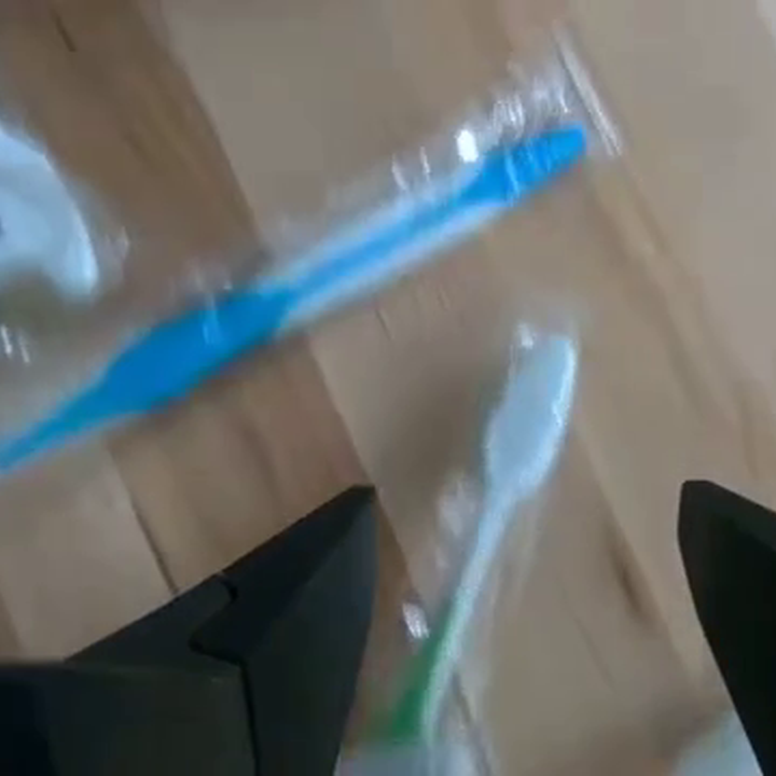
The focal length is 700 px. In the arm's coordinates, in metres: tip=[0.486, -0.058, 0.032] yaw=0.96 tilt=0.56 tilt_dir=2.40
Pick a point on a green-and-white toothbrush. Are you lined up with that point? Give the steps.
Green-and-white toothbrush: pixel (483, 518)
Going straight down, the gripper lands at: (513, 512)
Gap right in the picture ≈ -0.005 m
Gap up in the picture ≈ -0.001 m
Picture right, in the arm's axes = (cos(yaw), sin(yaw)) = (cos(0.96), sin(0.96)) = (0.574, 0.819)
Picture up, in the arm's axes = (-sin(yaw), cos(yaw)) = (-0.819, 0.574)
Move = gap right * picture right + gap up * picture up = -0.005 * (0.574, 0.819) + (-0.001) * (-0.819, 0.574) = (-0.002, -0.005) m
Goal = tip + move = (0.486, -0.058) + (-0.002, -0.005) = (0.484, -0.063) m
Distance to move = sqrt((-0.002)^2 + (-0.005)^2) = 0.005 m
Lined up (within 0.02 m)? 0.005 < 0.02, so yes
